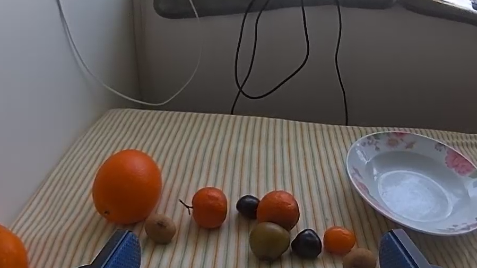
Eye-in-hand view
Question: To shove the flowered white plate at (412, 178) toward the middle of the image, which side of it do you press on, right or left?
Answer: right

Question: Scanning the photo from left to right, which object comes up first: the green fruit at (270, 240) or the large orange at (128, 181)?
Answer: the large orange

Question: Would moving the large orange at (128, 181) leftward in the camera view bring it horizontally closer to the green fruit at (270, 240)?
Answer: no

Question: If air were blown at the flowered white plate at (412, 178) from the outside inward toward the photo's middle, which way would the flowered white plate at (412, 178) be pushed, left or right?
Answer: left

